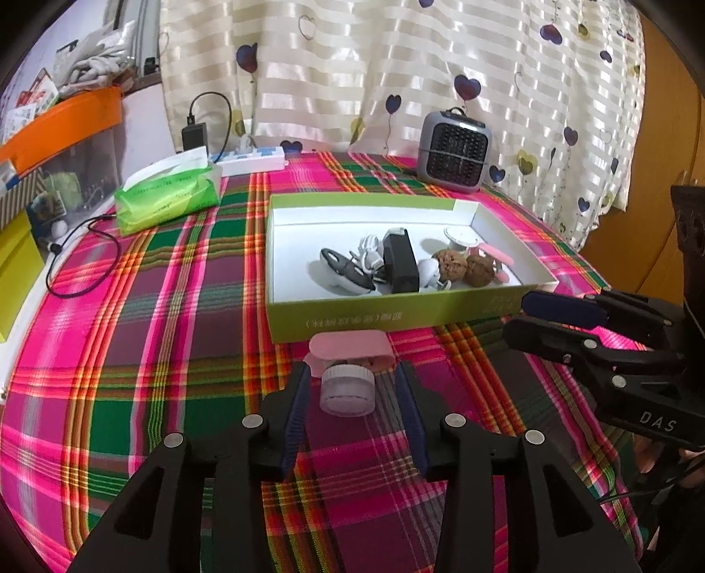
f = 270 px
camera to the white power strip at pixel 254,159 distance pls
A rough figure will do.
It's roughly 366 mm from the lens.

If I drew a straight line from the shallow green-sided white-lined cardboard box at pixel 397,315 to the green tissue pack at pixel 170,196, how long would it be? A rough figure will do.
280 mm or so.

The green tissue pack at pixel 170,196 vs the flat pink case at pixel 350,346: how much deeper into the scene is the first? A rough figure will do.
The green tissue pack at pixel 170,196 is farther by 104 mm.

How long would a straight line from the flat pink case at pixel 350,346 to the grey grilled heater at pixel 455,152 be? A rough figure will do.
It's about 377 mm.

